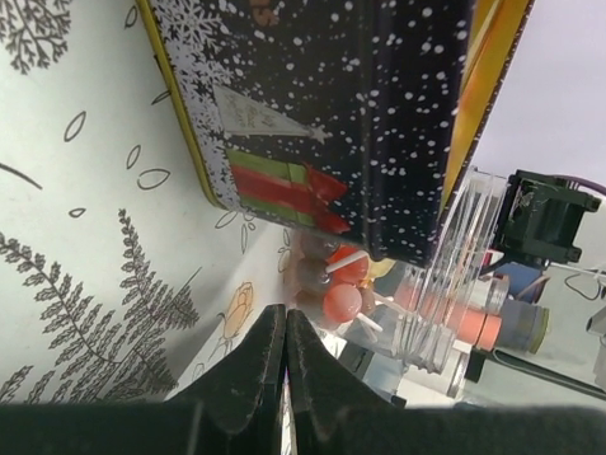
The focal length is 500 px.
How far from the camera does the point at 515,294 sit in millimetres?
3162

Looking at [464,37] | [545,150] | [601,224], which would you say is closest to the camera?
[464,37]

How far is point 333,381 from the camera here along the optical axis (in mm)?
87

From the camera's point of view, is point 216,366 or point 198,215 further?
point 198,215

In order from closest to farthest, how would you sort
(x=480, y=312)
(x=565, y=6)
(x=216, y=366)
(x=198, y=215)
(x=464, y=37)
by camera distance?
(x=464, y=37)
(x=216, y=366)
(x=198, y=215)
(x=565, y=6)
(x=480, y=312)

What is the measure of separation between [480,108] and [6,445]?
0.148 meters

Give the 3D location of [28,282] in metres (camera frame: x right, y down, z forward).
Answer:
(-0.045, 0.009, 0.080)

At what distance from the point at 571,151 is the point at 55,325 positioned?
80.2cm

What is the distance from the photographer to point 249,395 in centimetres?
8.0

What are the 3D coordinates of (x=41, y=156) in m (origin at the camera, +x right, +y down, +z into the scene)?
(-0.040, -0.011, 0.076)

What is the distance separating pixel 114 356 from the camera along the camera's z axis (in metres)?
0.106

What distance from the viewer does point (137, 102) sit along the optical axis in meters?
0.092

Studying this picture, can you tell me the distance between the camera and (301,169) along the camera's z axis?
99mm

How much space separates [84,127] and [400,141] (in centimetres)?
5.2

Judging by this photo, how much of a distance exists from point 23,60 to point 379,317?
0.157 metres

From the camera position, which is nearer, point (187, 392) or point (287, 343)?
point (187, 392)

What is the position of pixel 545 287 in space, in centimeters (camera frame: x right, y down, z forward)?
(150.1, 37.5, 309.0)

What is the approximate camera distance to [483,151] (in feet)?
2.647

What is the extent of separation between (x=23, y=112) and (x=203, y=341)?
0.286 ft

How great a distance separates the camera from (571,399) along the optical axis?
112.90 inches

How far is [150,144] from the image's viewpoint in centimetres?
9.9

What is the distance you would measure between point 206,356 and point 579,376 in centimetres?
335.5
